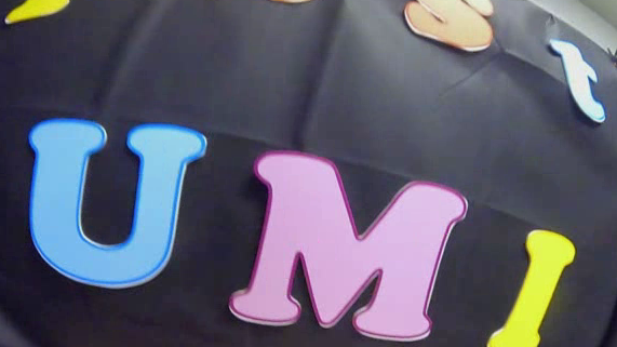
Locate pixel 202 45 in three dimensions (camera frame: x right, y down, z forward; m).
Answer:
(-0.176, -0.263, 0.550)

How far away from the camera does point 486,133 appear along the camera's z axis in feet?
1.876

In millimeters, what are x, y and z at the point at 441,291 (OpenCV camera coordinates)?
(230, 216, 525)

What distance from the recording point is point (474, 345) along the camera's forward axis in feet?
1.697

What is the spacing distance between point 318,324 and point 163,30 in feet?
2.135

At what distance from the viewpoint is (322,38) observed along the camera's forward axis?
568 millimetres

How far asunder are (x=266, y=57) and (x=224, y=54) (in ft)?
0.232

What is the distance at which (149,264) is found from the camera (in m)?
0.491

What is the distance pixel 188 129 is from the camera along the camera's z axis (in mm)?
529

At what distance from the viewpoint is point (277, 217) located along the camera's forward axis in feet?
1.719

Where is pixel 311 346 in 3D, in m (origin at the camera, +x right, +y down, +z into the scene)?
(0.007, 0.325, 0.510)

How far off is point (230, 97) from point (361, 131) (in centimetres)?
21.6

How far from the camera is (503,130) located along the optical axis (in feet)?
1.877

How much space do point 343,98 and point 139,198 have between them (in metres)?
0.369

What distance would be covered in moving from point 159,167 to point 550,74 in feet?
2.654

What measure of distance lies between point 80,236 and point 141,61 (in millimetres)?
357

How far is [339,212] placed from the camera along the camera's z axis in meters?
0.530

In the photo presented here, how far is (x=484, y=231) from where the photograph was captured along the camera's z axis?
0.540 meters
